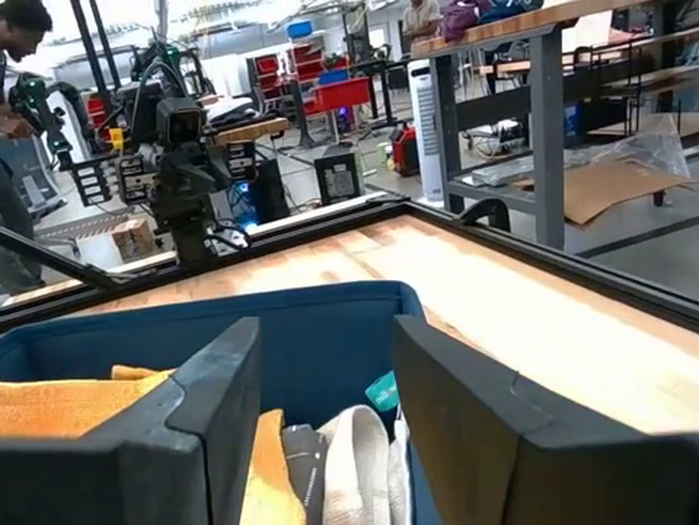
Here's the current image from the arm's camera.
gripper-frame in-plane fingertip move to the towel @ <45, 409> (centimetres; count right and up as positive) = -15, -12
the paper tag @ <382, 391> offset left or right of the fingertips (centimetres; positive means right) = 4
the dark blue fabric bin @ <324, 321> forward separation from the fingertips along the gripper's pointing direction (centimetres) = 16
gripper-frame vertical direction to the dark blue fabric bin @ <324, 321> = down
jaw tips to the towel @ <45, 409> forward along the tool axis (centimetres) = 13
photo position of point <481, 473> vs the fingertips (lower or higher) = lower
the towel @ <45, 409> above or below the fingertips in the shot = below
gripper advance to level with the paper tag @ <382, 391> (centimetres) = 13
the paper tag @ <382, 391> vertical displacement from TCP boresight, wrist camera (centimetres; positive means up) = -10
